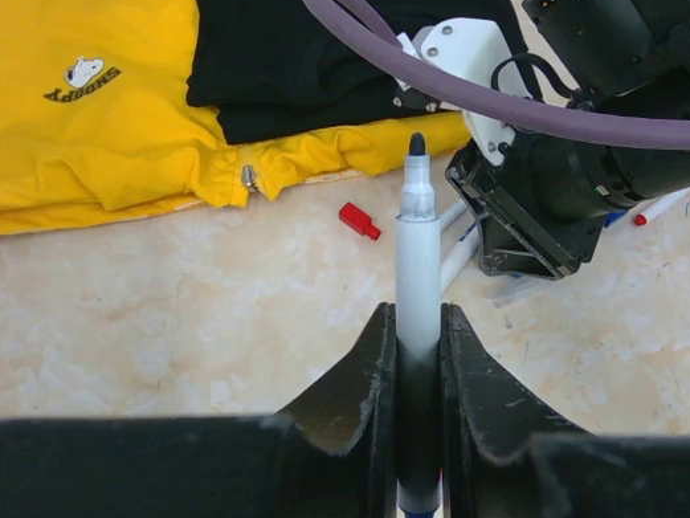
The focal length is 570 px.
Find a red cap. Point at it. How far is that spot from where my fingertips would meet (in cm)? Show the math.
Where the fingertips would meet: pixel (421, 319), depth ~ 14.9 cm
Red cap: pixel (359, 221), depth ~ 42.2 cm
Forward = object depth - fingertip depth = 42.2 - 14.9 = 27.3 cm
Right of the fingertips ~ -4.5 cm
Down from the fingertips ~ -3.6 cm
Distance = sqrt(forward**2 + right**2 + down**2) = sqrt(27.3**2 + (-4.5)**2 + (-3.6)**2) = 27.9 cm
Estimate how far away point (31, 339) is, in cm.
37.7
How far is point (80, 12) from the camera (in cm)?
47.5
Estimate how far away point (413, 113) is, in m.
0.449
